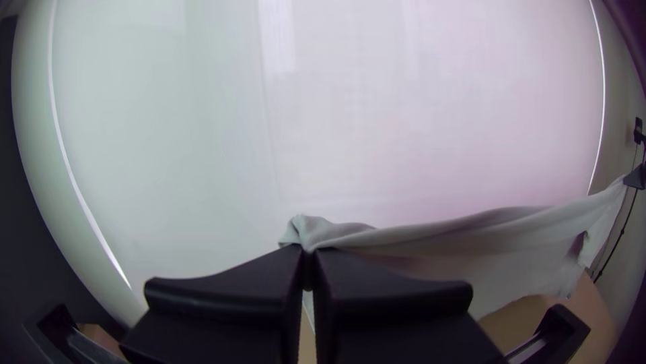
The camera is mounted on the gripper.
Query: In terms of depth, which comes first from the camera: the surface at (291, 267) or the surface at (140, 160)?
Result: The surface at (291, 267)
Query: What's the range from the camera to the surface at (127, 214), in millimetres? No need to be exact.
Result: 434 millimetres
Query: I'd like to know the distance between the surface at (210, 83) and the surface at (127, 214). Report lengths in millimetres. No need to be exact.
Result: 382 millimetres
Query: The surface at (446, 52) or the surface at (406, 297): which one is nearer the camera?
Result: The surface at (406, 297)
